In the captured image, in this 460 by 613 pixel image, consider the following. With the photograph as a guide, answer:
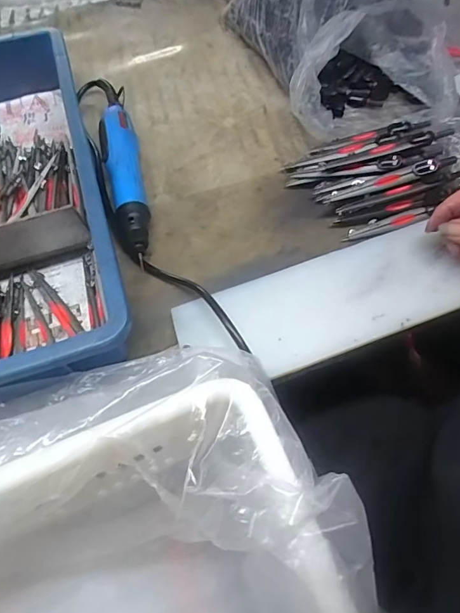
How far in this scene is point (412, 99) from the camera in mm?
531

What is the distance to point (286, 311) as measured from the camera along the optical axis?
393 mm

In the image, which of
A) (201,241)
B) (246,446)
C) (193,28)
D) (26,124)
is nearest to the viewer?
(246,446)

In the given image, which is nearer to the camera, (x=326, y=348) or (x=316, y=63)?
(x=326, y=348)

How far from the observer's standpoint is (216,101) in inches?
22.21

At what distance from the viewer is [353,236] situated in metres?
0.438

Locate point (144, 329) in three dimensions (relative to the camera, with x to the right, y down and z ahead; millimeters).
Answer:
(-77, 20, 399)

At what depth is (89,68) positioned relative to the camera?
2.013 feet

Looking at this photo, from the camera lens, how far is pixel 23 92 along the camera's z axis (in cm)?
58.2

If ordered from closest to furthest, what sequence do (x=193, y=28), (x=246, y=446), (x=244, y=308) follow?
(x=246, y=446), (x=244, y=308), (x=193, y=28)

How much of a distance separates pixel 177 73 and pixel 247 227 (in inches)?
11.39

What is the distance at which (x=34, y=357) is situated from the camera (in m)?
0.314

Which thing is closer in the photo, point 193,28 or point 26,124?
point 26,124

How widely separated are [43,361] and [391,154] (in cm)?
37.0

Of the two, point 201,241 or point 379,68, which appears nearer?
point 201,241

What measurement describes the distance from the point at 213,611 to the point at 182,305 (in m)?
0.231

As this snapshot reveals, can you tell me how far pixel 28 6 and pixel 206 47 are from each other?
30.5 cm

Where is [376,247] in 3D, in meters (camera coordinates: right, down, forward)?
(0.142, -0.057, 0.423)

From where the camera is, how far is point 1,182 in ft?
1.331

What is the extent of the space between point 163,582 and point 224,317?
198 mm

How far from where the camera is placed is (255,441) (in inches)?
10.14

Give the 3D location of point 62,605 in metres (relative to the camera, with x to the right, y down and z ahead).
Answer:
(-0.115, 0.205, 0.316)

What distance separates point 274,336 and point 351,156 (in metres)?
0.214
